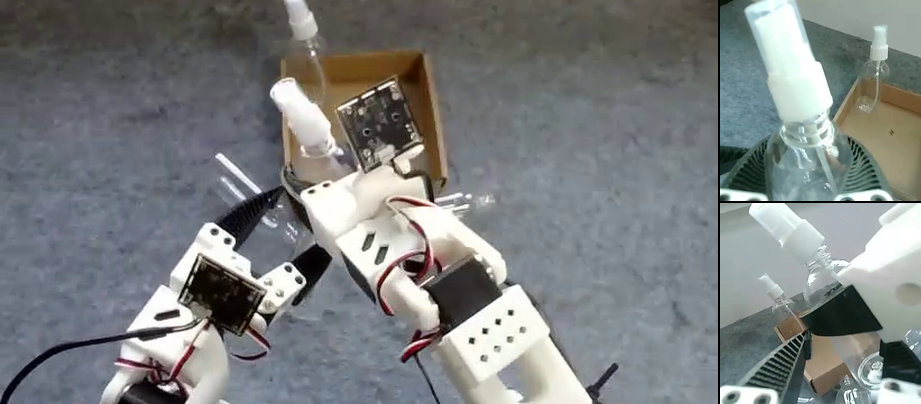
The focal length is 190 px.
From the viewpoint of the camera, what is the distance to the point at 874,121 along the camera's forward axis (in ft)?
1.051

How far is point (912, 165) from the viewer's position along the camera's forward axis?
0.273 meters

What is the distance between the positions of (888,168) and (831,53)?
27.5 centimetres

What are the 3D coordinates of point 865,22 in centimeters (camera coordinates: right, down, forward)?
(10.5, -18.2, 44.4)

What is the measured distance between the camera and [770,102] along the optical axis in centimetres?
35.4

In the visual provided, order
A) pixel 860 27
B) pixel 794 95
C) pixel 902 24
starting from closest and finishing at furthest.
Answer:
pixel 794 95, pixel 902 24, pixel 860 27

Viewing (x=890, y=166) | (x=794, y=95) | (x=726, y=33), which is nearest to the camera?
(x=794, y=95)

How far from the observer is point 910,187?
0.256 m

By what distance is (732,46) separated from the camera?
46.8cm

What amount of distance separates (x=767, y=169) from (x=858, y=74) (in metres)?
0.327

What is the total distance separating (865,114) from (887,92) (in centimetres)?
5.3

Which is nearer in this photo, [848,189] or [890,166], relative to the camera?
[848,189]

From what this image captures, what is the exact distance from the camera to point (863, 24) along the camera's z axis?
450mm

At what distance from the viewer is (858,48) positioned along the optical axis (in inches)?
17.52

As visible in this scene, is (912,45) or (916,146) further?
(912,45)

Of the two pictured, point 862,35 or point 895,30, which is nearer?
point 895,30

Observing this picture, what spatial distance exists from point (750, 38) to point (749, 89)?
0.594ft

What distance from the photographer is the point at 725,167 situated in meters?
0.111

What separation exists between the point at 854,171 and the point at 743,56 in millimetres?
423

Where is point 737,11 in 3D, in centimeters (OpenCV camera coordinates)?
(-25.4, -27.2, 57.7)

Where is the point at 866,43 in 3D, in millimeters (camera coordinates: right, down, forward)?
(110, -135, 454)

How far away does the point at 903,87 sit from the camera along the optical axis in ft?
1.200

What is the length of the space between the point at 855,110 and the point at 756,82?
210 millimetres
